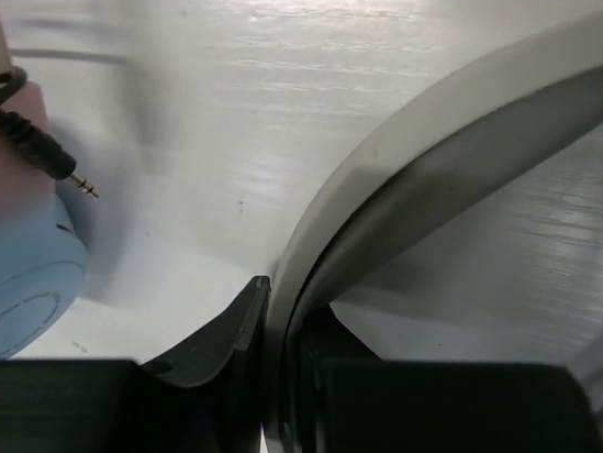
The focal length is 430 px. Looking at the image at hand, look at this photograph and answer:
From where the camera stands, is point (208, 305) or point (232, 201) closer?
point (232, 201)

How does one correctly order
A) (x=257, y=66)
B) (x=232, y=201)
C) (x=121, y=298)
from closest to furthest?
(x=257, y=66), (x=232, y=201), (x=121, y=298)

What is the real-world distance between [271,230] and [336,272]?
0.158 feet

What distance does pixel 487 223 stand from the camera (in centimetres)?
11.5

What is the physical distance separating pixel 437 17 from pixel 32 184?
11.2 centimetres

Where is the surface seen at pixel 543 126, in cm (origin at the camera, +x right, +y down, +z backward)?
(4.8, -2.0, -8.6)

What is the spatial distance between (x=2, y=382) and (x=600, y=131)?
0.376ft

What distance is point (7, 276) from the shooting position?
0.411 ft

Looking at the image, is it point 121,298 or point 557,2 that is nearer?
point 557,2

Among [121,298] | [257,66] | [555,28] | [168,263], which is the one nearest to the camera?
[555,28]

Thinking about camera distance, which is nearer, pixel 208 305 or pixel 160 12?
pixel 160 12

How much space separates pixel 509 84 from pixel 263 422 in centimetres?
9.6

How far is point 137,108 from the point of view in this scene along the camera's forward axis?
13.8cm

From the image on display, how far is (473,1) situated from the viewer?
94mm

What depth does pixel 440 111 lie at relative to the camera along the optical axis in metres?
0.077

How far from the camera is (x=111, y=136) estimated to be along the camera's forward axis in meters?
0.148

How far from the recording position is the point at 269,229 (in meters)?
0.143

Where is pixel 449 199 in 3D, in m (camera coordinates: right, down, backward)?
(0.033, -0.006, -0.097)

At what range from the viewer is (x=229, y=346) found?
0.085 metres

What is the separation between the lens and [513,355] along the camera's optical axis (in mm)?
131

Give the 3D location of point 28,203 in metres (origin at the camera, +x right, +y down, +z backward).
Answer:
(-0.076, -0.006, -0.120)

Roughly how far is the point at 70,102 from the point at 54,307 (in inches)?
2.88
